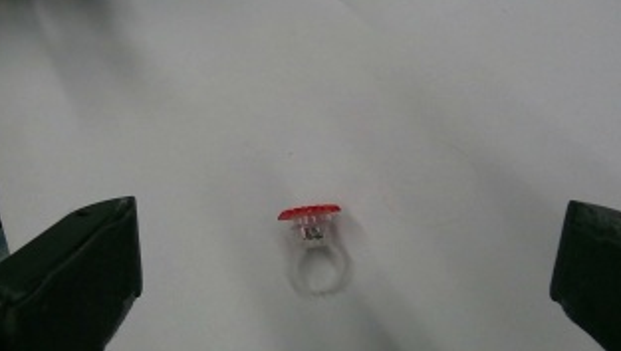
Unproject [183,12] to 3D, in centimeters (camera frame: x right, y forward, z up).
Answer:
(-7.4, 25.0, 9.5)

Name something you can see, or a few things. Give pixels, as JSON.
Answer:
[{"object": "small ring", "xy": [314, 246]}]

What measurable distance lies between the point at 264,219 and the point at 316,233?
0.028m

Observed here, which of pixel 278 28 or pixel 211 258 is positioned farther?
pixel 278 28

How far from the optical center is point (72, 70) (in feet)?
0.802

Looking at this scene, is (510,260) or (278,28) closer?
(510,260)

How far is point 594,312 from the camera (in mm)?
81

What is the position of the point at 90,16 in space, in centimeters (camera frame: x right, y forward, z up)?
(-13.7, 26.4, 9.9)

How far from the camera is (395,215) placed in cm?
17.2

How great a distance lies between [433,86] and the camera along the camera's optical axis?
197 mm

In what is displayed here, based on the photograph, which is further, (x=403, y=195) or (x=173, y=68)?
(x=173, y=68)

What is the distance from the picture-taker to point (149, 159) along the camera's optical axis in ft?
0.675

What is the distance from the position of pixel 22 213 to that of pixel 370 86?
0.580ft

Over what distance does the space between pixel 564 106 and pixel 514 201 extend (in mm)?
50

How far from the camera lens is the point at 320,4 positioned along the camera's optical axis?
23.4 cm

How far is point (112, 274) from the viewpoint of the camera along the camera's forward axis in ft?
0.214

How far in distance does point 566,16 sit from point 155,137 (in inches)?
7.96

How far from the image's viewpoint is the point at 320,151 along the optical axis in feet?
0.628
